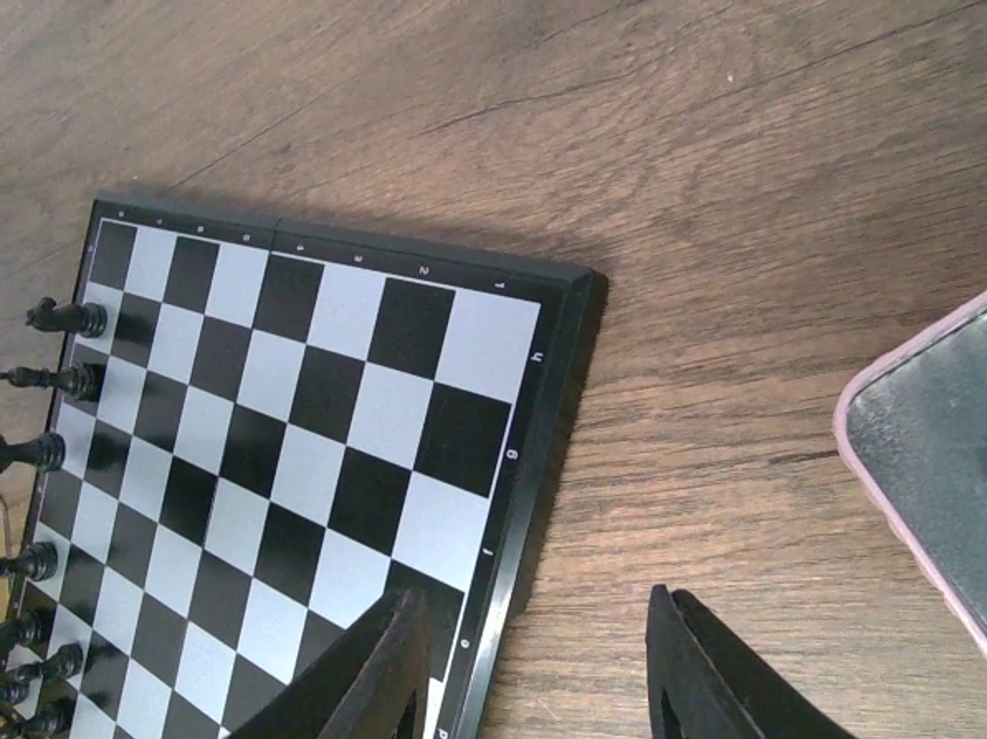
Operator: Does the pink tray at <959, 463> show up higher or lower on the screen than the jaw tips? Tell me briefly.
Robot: In the photo, the pink tray at <959, 463> appears higher than the jaw tips.
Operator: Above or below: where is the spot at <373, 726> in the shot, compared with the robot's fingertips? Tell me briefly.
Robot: The spot at <373, 726> appears below the robot's fingertips in the shot.
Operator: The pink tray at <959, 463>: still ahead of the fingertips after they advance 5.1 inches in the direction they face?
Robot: No
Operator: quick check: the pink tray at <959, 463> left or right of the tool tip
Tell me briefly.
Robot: Relative to my fingers, the pink tray at <959, 463> is on my right.
